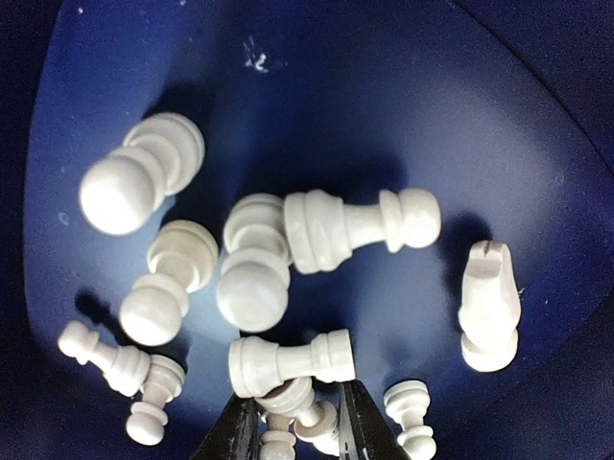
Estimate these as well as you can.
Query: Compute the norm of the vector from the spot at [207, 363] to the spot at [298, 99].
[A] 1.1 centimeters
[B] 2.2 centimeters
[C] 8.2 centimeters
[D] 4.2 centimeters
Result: [C] 8.2 centimeters
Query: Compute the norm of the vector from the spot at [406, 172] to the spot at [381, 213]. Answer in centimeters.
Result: 1.1 centimeters.
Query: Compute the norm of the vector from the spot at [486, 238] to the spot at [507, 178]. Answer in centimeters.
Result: 1.6 centimeters.
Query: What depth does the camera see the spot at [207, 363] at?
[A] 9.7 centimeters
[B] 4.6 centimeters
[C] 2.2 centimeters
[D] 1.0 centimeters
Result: [A] 9.7 centimeters
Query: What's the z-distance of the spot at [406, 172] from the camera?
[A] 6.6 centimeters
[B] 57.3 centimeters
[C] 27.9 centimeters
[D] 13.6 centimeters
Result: [A] 6.6 centimeters
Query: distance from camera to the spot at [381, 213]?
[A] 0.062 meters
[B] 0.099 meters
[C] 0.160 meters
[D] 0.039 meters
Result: [A] 0.062 meters
